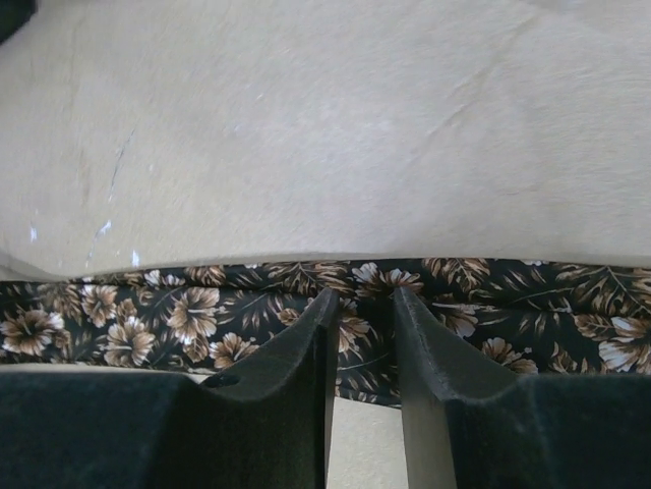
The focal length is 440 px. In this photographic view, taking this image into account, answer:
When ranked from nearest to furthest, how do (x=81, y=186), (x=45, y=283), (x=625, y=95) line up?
(x=625, y=95) → (x=81, y=186) → (x=45, y=283)

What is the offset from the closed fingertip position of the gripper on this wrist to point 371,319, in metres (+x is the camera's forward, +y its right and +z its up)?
(0.005, 0.002, -0.008)

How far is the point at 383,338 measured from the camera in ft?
0.499

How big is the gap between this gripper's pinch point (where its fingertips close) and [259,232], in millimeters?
52

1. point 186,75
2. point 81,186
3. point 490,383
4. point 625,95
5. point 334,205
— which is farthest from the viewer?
point 81,186

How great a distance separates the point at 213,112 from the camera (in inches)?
6.93

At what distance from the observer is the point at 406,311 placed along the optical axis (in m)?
0.119

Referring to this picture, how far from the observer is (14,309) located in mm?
248

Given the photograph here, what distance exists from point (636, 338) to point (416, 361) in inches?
2.80

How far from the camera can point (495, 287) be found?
133 millimetres

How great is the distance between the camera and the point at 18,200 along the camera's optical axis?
0.787 ft

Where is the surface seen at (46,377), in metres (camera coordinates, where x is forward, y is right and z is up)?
(0.037, -0.022, -0.010)

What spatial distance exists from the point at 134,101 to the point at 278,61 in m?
0.071

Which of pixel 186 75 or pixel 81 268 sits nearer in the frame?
pixel 186 75

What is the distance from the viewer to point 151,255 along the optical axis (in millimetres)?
204

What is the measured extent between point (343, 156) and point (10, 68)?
17.7 cm

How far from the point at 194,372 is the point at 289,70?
13.2 centimetres

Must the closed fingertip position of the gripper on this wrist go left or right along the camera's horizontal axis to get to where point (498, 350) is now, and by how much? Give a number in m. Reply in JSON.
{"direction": "right", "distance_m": 0.040}

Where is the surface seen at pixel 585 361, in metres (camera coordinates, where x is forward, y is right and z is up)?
(0.121, 0.076, -0.034)

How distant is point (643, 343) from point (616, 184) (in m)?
0.045

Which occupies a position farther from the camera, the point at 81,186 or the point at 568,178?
the point at 81,186

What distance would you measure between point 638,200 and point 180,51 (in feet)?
0.553

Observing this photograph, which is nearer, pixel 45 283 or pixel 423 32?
pixel 423 32

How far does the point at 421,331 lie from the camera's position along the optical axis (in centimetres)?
10.1

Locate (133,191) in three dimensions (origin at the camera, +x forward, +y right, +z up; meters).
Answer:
(0.202, -0.083, 0.023)

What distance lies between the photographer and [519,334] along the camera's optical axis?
5.12 inches

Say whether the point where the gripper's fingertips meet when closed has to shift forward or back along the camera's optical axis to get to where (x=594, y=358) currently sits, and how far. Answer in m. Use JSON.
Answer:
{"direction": "back", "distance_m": 0.029}
